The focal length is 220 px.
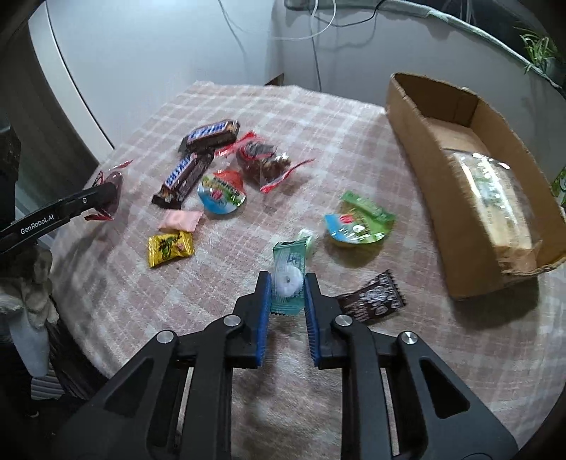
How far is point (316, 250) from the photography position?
0.159 metres

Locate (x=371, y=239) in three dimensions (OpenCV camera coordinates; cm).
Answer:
(5.9, 1.1, 13.8)

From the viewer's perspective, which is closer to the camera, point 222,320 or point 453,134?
point 222,320

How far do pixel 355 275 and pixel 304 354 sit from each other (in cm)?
6.4

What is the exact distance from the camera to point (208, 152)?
0.703ft

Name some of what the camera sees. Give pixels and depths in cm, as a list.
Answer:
- open cardboard box (420, 141): 15.4 cm
- green mint packet (288, 279): 11.7 cm

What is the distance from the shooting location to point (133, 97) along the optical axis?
11.16 inches

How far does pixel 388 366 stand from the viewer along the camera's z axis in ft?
0.205

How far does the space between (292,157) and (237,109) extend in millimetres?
141

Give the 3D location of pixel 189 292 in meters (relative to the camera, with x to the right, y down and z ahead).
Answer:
(-0.071, 0.052, 0.148)

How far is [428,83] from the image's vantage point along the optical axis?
197 mm

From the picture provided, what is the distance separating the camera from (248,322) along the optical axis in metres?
0.080

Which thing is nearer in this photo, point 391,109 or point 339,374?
point 339,374

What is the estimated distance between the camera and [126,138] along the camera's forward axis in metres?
0.300

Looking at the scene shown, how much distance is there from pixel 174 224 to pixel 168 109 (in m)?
0.283

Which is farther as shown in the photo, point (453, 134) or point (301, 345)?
point (453, 134)

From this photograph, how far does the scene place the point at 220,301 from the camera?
0.143 meters

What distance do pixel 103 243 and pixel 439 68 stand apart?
79.9cm
